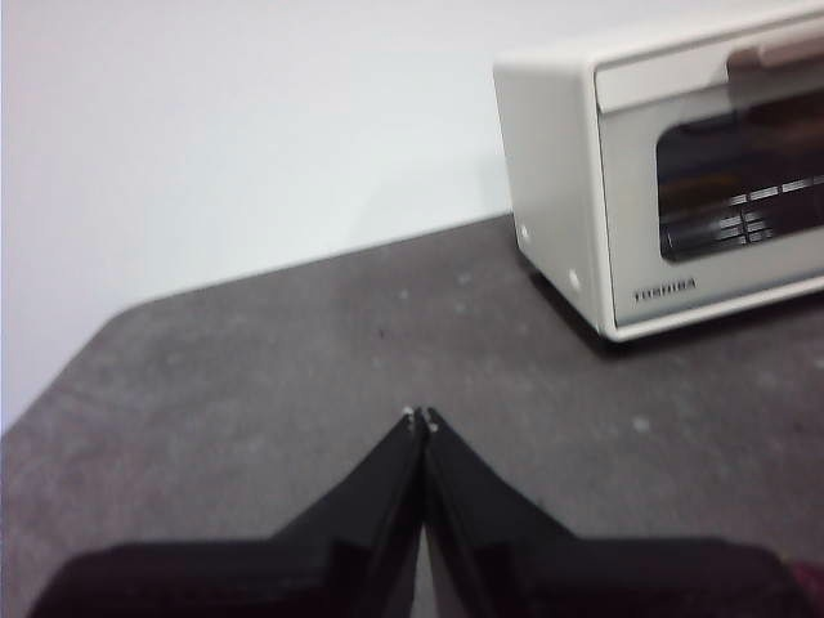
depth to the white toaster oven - 351 mm
